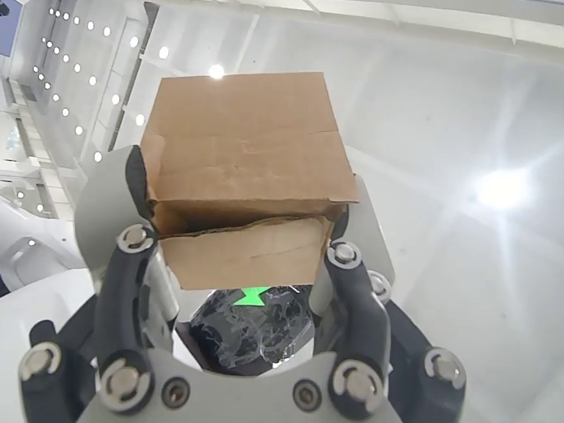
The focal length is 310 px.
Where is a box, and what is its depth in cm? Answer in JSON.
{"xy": [252, 179], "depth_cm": 10.9}
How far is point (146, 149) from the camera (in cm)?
11.9
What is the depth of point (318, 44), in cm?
609.8
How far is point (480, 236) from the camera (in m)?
4.138
